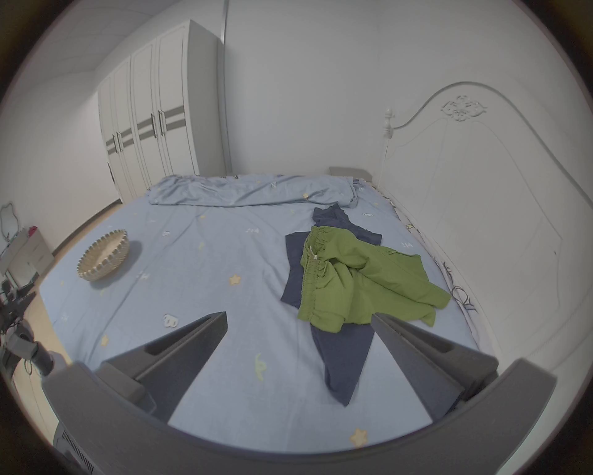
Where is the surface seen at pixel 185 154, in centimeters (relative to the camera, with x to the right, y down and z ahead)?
(-99.6, -73.7, 116.0)

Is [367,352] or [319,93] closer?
[367,352]

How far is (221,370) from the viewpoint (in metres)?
0.23

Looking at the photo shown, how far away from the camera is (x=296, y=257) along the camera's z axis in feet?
1.60

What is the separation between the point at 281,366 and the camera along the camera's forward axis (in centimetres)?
25.0

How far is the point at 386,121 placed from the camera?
86.9 centimetres

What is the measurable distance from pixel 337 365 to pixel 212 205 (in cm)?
86.6

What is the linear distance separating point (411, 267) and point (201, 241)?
71.4cm

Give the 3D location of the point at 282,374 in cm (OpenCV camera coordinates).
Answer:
(-2.6, 25.0, 23.9)

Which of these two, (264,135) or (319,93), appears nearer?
(319,93)

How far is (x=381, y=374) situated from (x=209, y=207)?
936mm

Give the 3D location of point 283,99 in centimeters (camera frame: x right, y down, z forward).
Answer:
(-12.8, -132.9, 125.0)

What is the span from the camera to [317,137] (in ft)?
4.73

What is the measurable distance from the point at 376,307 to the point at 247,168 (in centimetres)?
182.2

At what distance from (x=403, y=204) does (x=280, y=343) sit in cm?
87.2

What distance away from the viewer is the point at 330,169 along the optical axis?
59.12 inches

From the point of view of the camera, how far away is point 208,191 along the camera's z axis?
2.788 feet

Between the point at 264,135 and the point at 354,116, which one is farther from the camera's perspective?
the point at 264,135

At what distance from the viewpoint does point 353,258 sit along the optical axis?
401 millimetres

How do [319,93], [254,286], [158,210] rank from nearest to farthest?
[254,286] → [158,210] → [319,93]

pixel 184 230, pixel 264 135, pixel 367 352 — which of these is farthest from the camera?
pixel 264 135

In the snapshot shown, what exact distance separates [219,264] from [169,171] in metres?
1.48

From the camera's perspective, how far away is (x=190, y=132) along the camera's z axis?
104.3 cm
